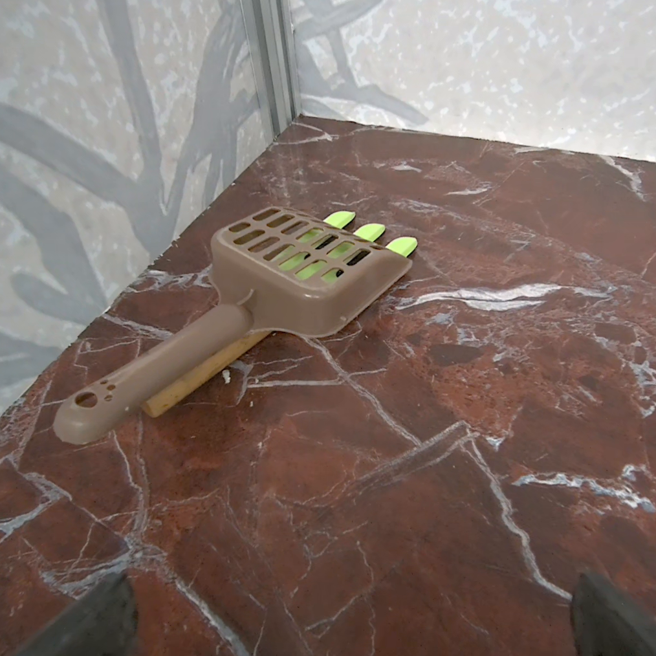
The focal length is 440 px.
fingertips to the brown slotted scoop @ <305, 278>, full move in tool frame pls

0.9 inches left, then 0.8 inches up, then 5.6 inches forward

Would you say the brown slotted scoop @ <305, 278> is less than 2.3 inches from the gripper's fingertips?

No

